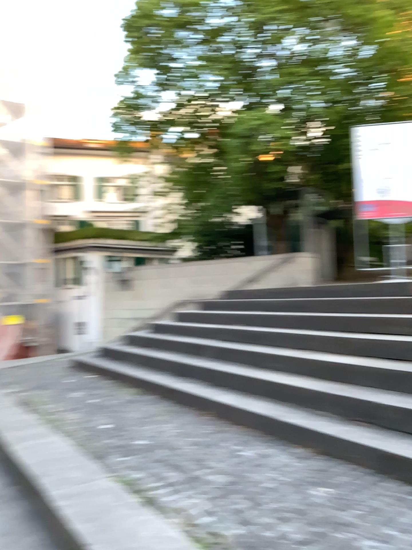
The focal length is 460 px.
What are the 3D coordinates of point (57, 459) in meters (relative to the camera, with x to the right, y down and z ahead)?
(-0.92, 1.19, 2.88)

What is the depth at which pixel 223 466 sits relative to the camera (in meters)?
2.58

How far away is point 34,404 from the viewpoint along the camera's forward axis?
433 cm

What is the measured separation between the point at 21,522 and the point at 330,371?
2.38 m

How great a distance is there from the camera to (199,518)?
201 cm

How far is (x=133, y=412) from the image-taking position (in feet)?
12.6

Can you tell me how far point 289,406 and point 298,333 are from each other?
1460 mm

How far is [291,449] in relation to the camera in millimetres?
2822

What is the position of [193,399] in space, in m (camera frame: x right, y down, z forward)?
(-0.11, 1.18, 4.16)

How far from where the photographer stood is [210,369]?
15.4 feet

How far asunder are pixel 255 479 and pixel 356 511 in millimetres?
559

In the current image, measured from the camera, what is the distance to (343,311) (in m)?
4.82

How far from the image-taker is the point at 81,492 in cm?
234

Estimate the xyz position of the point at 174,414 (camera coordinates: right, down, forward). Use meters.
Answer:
(-0.25, 1.18, 3.72)

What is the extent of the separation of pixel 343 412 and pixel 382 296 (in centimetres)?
205

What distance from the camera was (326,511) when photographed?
201 cm
